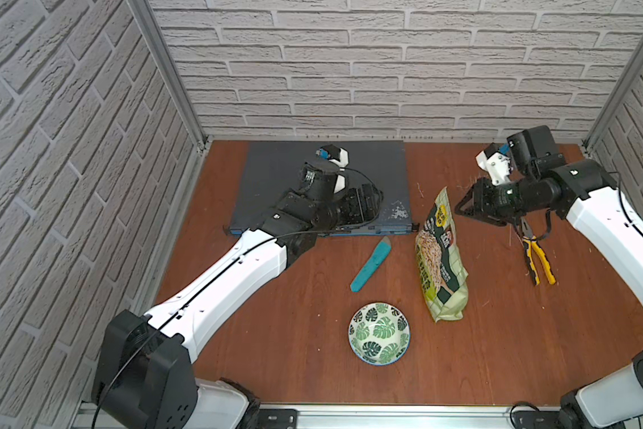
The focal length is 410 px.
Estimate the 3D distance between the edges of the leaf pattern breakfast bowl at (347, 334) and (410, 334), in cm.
12.8
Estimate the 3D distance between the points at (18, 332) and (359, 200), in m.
0.57
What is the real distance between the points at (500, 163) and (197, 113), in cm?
88.7
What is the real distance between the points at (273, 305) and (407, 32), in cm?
71.5
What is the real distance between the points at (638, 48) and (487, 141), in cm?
43.9
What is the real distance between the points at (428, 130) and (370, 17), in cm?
39.7
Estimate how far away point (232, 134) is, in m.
1.26
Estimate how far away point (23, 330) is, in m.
0.64
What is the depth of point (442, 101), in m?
1.17
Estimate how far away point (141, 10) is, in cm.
92.7
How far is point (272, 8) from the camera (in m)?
0.95
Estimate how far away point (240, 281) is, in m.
0.50
